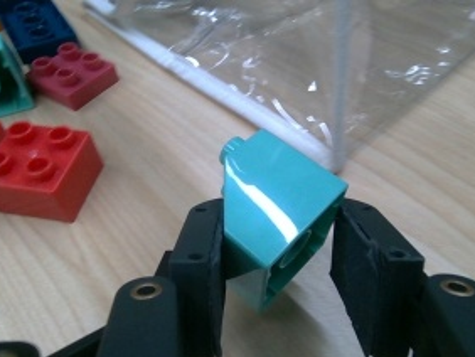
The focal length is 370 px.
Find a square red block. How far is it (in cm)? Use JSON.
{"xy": [36, 174], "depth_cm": 12.4}
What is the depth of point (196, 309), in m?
0.069
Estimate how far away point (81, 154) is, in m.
0.139
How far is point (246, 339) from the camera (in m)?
0.115
